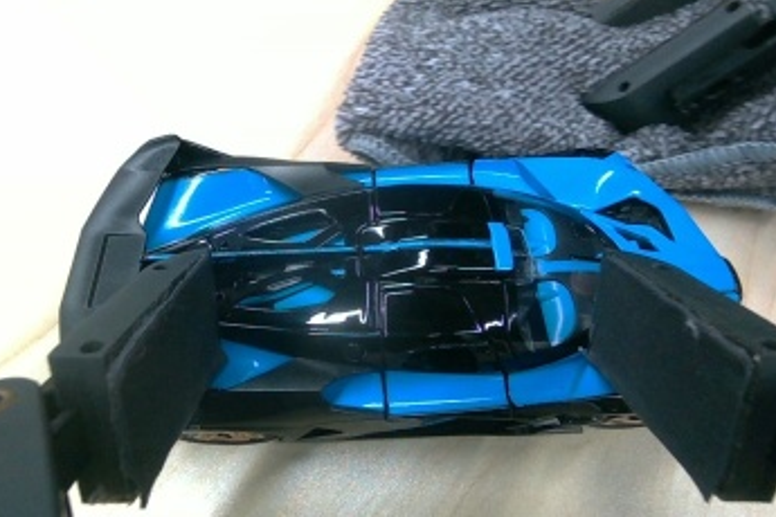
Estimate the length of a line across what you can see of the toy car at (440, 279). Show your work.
Actual size ≈ 5.7 cm
Endpoints: (440, 165), (440, 432)
Size in the image = 432 - 165 = 267 px
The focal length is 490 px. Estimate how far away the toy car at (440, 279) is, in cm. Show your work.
Distance from the camera = focal length × actual size / size in the image = 490 × 5.7 / 267 = 10.5 cm
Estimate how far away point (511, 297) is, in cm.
9.5
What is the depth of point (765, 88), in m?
0.120
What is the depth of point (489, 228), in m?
0.101
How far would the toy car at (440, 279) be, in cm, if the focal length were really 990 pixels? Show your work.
Distance from the camera = focal length × actual size / size in the image = 990 × 5.7 / 267 = 21.1 cm
